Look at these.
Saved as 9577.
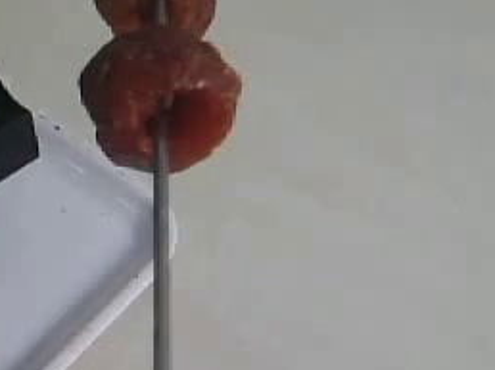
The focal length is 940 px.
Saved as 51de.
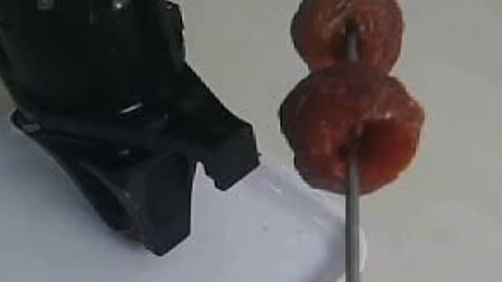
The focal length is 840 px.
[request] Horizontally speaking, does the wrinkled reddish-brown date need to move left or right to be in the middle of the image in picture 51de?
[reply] left
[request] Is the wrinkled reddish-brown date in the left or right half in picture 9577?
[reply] left
